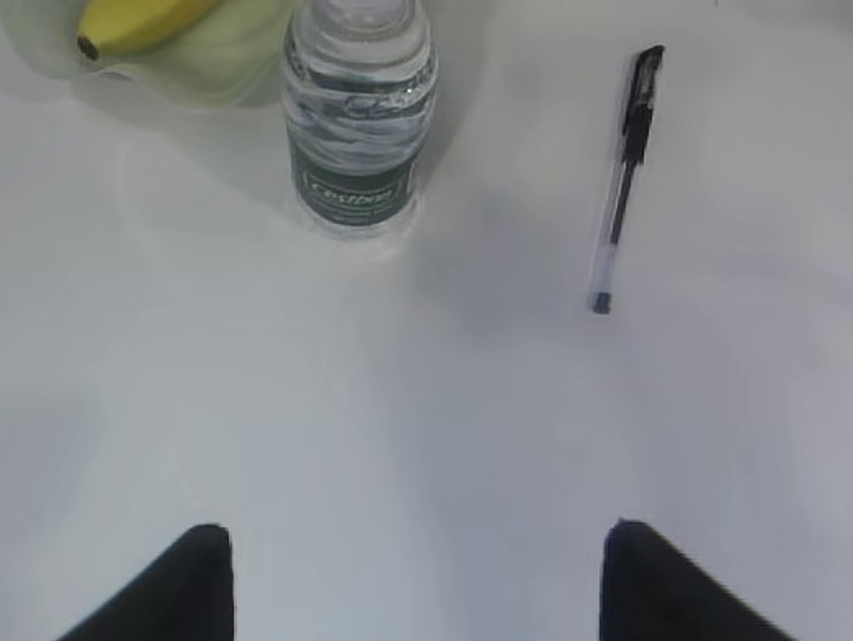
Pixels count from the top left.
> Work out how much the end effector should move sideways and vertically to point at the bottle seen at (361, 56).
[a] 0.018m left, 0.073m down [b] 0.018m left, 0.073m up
[b]
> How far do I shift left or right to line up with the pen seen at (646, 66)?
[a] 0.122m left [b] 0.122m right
[b]
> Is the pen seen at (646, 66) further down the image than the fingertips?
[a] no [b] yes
[a]
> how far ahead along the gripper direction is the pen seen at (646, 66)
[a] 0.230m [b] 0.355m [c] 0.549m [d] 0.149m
[b]
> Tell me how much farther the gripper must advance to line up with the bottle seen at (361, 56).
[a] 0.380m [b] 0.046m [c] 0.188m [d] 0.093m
[c]
